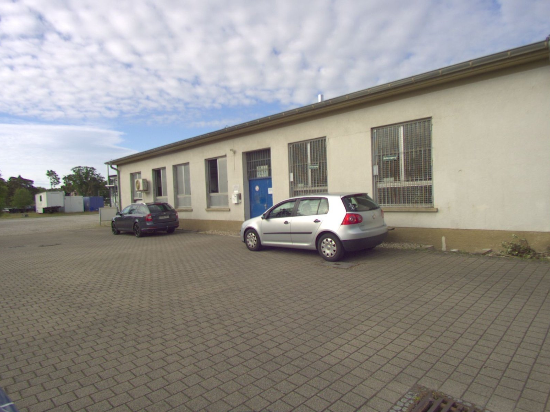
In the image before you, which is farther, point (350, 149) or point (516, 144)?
point (350, 149)

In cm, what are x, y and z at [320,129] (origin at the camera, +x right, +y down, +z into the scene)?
(144, -237, 1107)

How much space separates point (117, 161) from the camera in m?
21.2

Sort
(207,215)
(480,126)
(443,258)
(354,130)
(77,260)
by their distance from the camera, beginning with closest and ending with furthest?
(443,258) → (480,126) → (77,260) → (354,130) → (207,215)

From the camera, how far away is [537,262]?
21.3ft

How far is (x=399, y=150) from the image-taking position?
9.41 metres

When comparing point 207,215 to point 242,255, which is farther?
point 207,215

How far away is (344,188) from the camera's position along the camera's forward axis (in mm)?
10591

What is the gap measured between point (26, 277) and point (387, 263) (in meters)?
7.39

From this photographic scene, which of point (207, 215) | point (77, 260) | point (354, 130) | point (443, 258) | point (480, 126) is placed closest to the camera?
point (443, 258)

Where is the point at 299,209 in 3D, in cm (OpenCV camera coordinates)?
(69, 11, 1015)

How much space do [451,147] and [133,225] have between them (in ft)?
40.4

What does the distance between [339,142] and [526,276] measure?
6112 mm

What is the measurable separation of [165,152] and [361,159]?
1128 centimetres

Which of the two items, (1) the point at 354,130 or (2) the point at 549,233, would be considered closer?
(2) the point at 549,233

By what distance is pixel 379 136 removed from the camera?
997 cm

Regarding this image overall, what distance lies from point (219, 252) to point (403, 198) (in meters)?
5.11

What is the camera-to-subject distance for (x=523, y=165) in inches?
301

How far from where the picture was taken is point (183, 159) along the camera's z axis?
16.8 metres

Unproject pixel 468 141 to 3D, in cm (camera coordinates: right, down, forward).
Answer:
(447, -145, 831)

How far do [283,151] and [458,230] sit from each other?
600 centimetres

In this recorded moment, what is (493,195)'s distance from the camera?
26.3 feet

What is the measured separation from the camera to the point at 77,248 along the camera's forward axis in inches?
475
